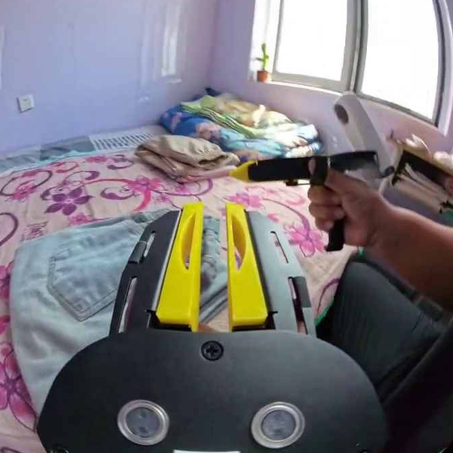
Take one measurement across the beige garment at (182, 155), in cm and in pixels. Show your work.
Actual size ≈ 45.6 cm
Edge pixels: (137, 155), (236, 155)
Apparent size = 236 - 137 = 99 px
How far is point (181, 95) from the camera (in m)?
1.63
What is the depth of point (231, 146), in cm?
90.9
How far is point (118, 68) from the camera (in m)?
1.17
